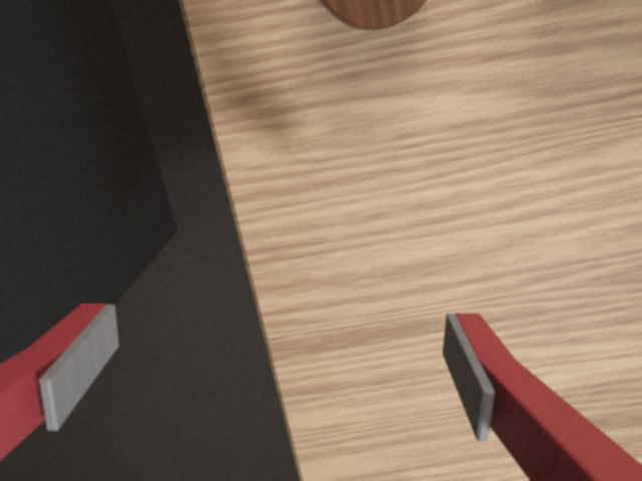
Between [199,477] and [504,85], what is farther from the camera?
[199,477]

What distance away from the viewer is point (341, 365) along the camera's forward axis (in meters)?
0.25

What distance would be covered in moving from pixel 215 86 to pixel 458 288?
5.21 inches

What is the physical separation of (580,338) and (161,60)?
0.80m

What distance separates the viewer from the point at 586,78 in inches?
8.26

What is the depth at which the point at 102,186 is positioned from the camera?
707mm

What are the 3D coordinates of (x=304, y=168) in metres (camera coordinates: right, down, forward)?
(-0.007, -0.029, 0.223)

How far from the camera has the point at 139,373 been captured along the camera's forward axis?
1.06 m

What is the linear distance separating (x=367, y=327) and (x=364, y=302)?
13mm

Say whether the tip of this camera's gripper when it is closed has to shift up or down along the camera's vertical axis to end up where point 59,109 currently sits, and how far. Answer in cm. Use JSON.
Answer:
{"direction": "up", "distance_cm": 17.5}

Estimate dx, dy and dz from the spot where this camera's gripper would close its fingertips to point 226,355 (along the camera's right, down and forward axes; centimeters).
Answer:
(-17.1, 19.7, 90.4)

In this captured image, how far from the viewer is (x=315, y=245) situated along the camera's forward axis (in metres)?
0.23

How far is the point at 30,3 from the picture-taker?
610 mm

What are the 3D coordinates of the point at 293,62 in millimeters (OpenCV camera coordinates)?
(-11, -68, 209)

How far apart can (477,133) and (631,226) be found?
78 mm

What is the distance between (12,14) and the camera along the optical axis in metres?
0.57

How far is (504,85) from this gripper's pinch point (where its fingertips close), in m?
0.14

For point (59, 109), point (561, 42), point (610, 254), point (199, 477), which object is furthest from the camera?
point (199, 477)

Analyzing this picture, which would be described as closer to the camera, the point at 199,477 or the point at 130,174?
the point at 130,174

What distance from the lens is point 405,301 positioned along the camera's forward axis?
0.24 metres

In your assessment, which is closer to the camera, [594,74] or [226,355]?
[594,74]

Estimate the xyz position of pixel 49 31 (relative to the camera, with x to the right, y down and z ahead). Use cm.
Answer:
(-31.9, -24.6, 64.1)

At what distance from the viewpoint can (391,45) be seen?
0.21 m

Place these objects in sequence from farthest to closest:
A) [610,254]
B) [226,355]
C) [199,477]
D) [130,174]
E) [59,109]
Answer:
[199,477] → [226,355] → [130,174] → [59,109] → [610,254]

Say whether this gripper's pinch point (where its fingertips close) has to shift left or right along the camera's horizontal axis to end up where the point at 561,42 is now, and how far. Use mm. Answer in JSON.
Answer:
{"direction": "right", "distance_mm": 101}

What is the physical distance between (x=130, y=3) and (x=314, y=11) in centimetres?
76.2

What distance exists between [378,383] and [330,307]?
45 mm
